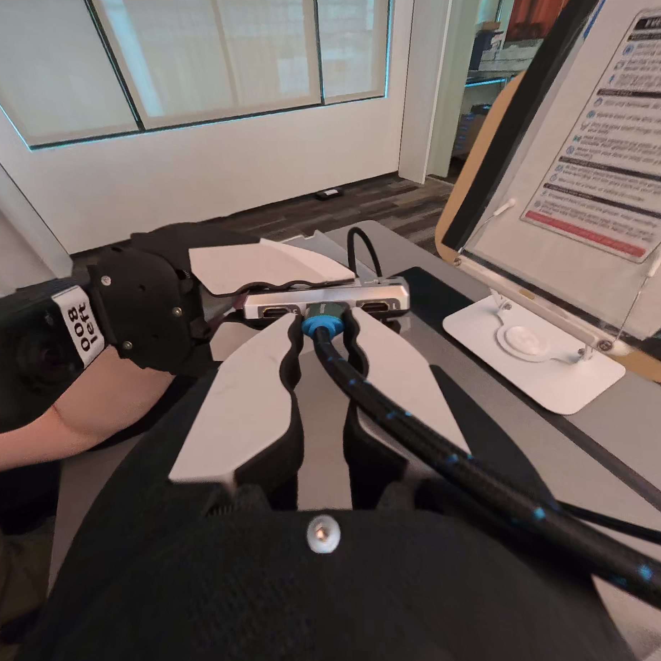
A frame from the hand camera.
Depth to pixel (233, 328), please.
0.17 m
Determine whether pixel (22, 173) is located at a distance greater than 4.2 m from the camera. True or false?
False
When you look at this picture and think about how far things are from the camera, which would you say is nearer, pixel (5, 425) or pixel (328, 122)?
Pixel (5, 425)
depth of pixel (361, 109)
2.83 m
Tell me if pixel (322, 3) is beyond 3.8 m from the camera. True or false?
False
Quick one: depth of pixel (250, 188)?
2.72 m
